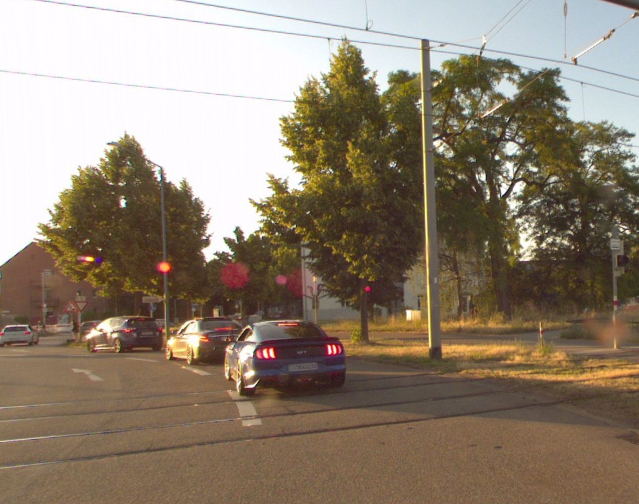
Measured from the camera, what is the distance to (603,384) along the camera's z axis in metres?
8.54

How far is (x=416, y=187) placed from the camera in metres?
19.6

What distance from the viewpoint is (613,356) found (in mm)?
12925

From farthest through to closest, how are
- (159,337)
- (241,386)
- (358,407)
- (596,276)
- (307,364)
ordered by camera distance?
(596,276), (159,337), (241,386), (307,364), (358,407)

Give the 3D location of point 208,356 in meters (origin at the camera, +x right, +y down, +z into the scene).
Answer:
(-3.01, 3.05, 17.20)

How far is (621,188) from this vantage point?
1197 inches

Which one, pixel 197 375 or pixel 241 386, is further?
pixel 197 375

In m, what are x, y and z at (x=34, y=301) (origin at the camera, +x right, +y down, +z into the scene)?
(-38.39, 7.54, 92.07)

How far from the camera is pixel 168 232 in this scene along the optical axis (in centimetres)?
3458

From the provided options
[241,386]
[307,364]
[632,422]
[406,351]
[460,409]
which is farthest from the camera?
[406,351]

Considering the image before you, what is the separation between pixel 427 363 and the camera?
44.4 feet

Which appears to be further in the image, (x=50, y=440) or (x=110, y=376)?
(x=110, y=376)

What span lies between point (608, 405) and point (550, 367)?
16.7 feet

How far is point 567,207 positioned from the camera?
3162 centimetres

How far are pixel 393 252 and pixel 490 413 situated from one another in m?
12.6

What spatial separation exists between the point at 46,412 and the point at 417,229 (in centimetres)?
1219

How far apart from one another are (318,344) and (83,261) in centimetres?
2973

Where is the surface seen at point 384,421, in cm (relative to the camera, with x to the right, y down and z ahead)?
(86, 223, 711)

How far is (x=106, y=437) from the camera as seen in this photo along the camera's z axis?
7656mm

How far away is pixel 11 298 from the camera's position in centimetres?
9415

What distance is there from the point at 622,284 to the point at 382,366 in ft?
75.7

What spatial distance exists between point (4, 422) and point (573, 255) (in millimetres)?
28752
